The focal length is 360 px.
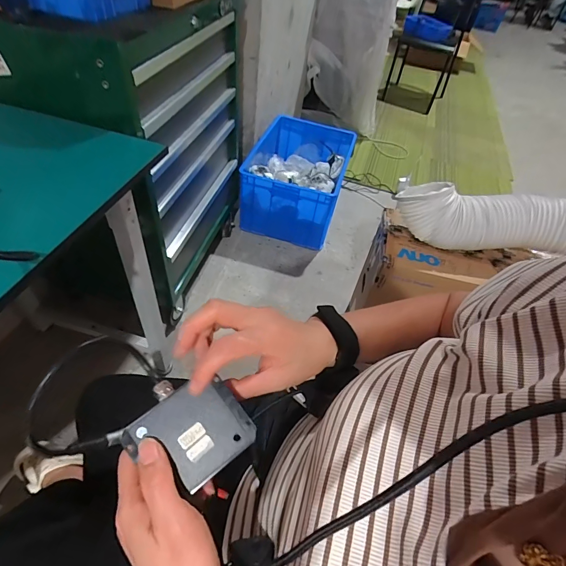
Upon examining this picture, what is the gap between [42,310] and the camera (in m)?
1.09

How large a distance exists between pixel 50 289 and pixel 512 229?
4.754 ft

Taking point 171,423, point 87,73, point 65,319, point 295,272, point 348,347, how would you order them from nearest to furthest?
point 171,423
point 348,347
point 87,73
point 65,319
point 295,272

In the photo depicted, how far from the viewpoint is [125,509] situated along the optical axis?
0.808 ft

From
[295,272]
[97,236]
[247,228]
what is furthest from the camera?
[247,228]

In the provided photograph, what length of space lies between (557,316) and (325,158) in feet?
6.12

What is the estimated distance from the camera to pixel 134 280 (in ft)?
2.78

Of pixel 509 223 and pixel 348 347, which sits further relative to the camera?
pixel 509 223

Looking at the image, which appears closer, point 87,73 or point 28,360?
point 87,73

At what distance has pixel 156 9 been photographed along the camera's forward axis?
2.696 feet

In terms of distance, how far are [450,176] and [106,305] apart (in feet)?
7.55

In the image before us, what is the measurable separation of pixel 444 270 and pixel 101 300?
44.94 inches

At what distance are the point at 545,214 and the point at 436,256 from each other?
27.9 centimetres

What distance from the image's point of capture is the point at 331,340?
1.146ft

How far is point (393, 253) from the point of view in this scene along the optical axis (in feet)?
3.18

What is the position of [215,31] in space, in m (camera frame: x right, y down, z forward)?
(-0.209, -0.785, 1.115)

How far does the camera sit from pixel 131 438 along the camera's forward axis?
26.7cm

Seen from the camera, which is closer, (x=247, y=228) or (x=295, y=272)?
(x=295, y=272)

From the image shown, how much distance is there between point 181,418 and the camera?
274 mm

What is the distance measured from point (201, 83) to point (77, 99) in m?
0.50

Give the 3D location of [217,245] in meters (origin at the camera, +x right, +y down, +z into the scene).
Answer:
(-0.293, -0.167, 1.594)

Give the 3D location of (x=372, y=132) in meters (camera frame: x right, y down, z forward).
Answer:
(0.624, -1.045, 2.489)

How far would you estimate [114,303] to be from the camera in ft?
4.24
